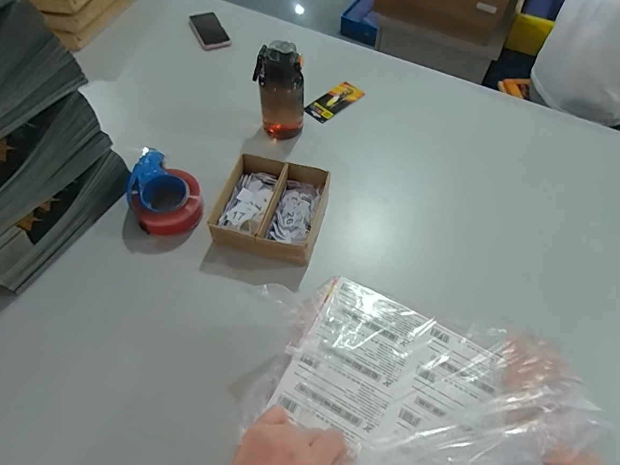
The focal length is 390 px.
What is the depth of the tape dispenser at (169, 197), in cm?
73.2
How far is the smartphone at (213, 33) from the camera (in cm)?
108.8
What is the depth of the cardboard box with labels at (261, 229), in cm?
72.7
